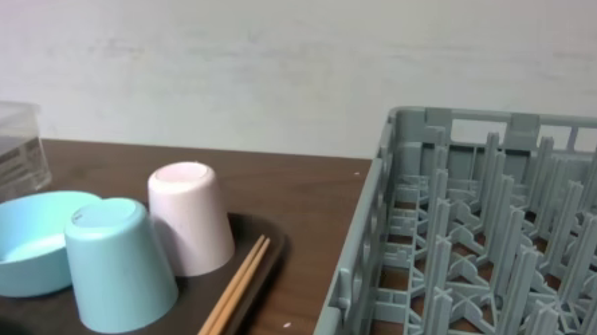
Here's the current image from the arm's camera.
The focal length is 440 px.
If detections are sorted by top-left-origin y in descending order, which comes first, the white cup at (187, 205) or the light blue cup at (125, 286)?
The light blue cup.

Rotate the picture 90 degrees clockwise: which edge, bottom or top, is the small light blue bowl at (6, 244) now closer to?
Top.

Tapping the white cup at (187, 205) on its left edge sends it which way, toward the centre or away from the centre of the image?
Toward the centre.

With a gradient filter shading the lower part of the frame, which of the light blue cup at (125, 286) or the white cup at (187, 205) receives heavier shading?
The light blue cup.

